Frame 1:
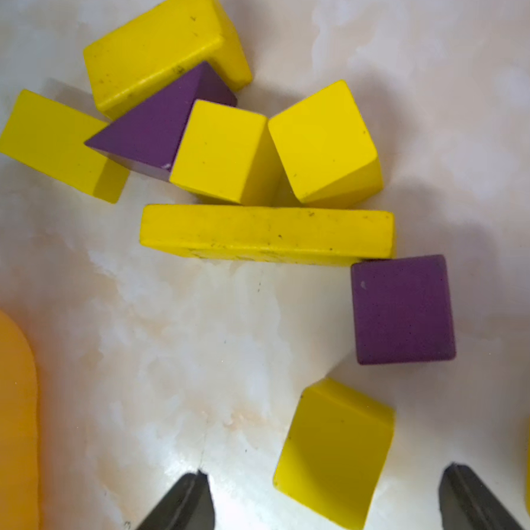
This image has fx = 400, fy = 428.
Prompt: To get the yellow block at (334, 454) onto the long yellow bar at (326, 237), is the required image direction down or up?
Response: up

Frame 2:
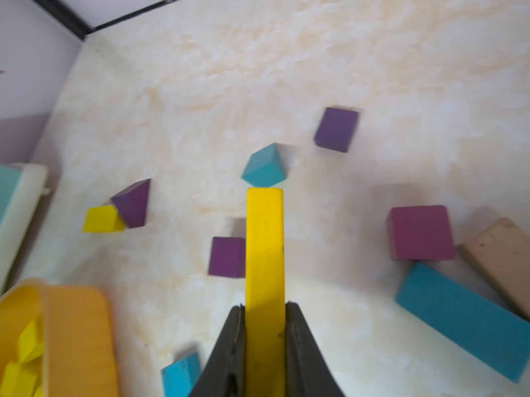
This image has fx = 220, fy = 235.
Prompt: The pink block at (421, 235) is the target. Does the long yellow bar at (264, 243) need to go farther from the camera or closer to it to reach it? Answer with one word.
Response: farther

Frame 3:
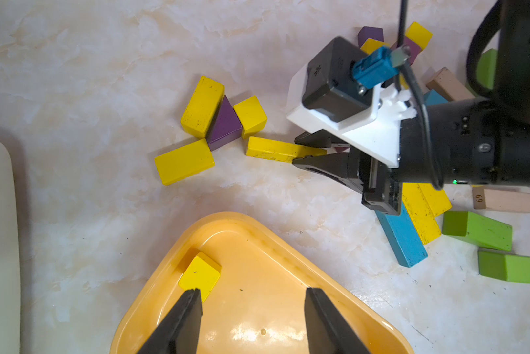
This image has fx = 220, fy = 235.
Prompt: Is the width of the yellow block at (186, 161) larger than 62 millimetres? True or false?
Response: False.

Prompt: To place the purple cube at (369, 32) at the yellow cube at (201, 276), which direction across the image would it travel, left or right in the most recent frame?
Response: left

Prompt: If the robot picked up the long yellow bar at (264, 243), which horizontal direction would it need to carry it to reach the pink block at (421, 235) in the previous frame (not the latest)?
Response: right

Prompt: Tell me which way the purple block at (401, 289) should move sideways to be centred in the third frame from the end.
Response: left

